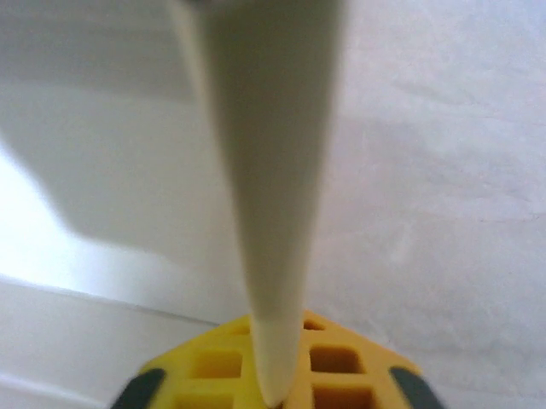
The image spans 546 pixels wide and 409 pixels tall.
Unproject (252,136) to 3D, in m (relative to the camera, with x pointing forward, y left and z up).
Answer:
(0.181, 0.009, 0.037)

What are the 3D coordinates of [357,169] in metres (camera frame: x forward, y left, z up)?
(0.181, -0.047, 0.020)

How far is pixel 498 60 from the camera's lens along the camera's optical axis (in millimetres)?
217

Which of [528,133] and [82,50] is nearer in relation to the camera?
[528,133]

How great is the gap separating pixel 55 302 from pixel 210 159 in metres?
0.103

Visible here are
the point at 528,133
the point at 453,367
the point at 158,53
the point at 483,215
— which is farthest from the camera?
the point at 158,53

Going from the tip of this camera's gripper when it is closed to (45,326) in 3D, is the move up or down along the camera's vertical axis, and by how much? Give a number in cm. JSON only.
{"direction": "down", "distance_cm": 1.9}

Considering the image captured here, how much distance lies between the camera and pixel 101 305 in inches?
5.96

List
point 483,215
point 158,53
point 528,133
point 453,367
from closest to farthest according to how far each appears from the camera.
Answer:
point 453,367, point 483,215, point 528,133, point 158,53

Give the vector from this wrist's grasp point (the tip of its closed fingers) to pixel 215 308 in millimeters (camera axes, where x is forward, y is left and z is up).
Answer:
(55, 25, -11)

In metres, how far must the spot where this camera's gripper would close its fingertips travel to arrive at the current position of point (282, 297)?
0.058

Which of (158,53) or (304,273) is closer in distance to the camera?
(304,273)

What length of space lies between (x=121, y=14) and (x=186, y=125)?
14.2 centimetres

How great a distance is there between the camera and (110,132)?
204mm

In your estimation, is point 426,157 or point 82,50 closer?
point 426,157

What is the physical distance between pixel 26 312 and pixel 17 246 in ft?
0.121

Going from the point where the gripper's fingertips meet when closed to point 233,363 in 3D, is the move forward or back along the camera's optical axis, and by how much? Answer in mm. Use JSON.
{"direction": "back", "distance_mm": 21}

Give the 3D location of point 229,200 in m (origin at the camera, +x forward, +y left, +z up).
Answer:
(0.176, 0.020, 0.003)

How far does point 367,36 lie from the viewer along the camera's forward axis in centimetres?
23.7

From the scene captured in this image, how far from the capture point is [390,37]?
9.23 inches

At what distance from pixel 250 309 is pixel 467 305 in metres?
0.093

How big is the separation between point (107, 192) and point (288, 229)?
0.332ft

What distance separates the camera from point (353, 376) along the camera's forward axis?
2.35 inches

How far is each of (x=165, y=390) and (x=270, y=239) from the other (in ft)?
0.361

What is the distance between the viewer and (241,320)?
0.084 m

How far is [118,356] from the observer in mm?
140

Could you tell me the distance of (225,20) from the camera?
0.193 meters
